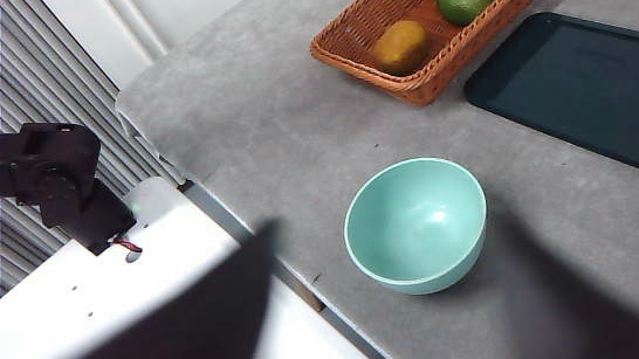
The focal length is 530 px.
Q: my fingertips and the mint-green bowl at 414,226: how far apart? Tell me briefly.
A: About 0.36 meters.
